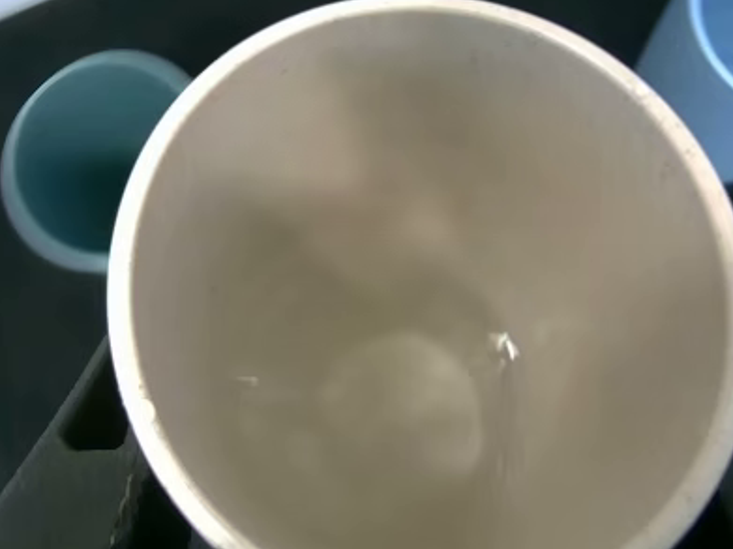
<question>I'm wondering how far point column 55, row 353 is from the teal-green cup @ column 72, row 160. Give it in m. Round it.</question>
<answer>0.11</answer>
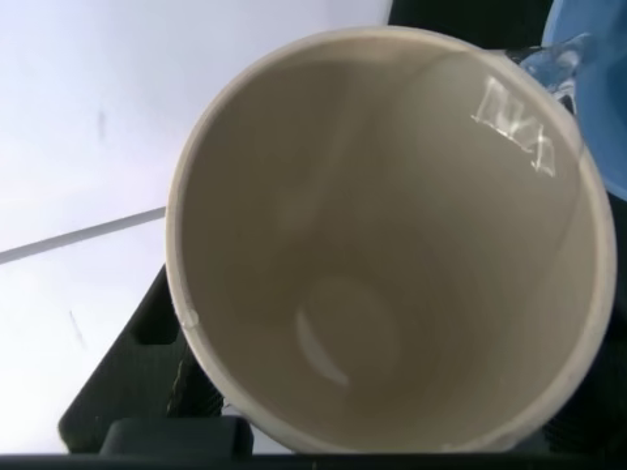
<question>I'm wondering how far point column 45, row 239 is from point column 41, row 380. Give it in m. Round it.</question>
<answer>0.12</answer>
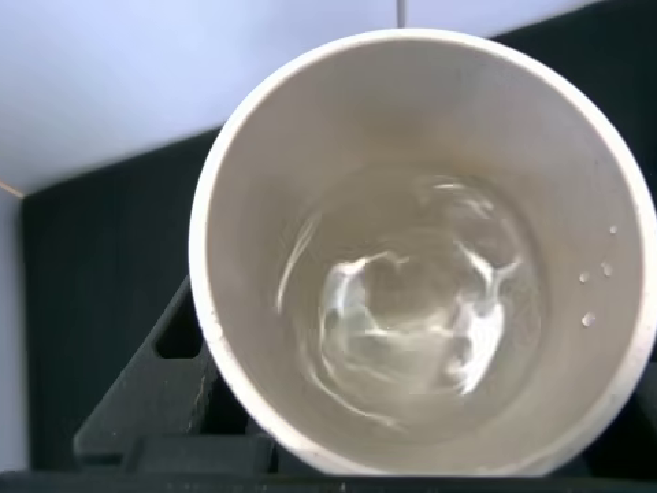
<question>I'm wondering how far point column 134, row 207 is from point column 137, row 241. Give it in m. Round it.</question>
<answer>0.04</answer>
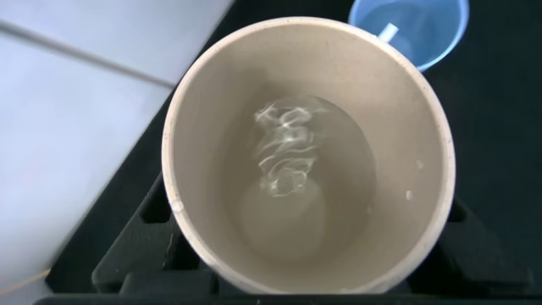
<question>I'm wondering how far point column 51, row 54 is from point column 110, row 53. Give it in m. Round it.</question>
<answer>0.05</answer>
